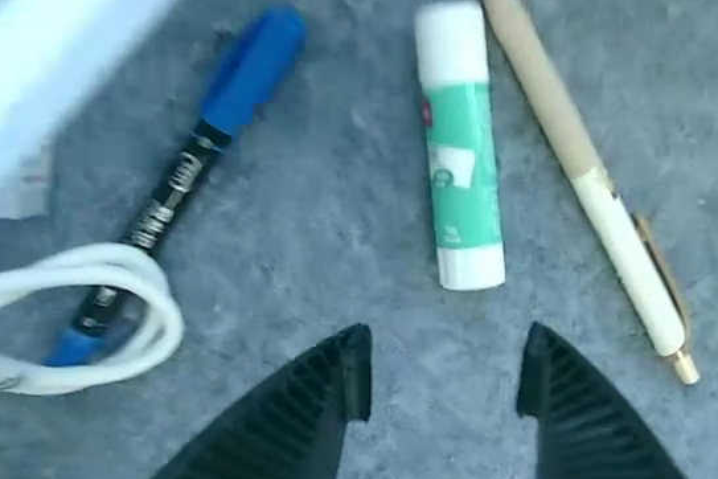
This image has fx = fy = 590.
<question>If you slide a sheet of paper down over the printed photo from its top edge, which of the pen at x=636, y=260 or the green glue stick at x=448, y=28 gets hidden first?
(1) the pen (2) the green glue stick</question>
<answer>(2) the green glue stick</answer>
<question>Taking x as the pixel column, increasing rightward, which object would argmin over x return: the pen at x=636, y=260 or the green glue stick at x=448, y=28?
(1) the pen (2) the green glue stick</question>
<answer>(2) the green glue stick</answer>
<question>Where should a robot be, right or left of the pen at x=636, y=260, to pull it away from the side edge of the picture it's nearest?
(1) left (2) right</question>
<answer>(1) left</answer>
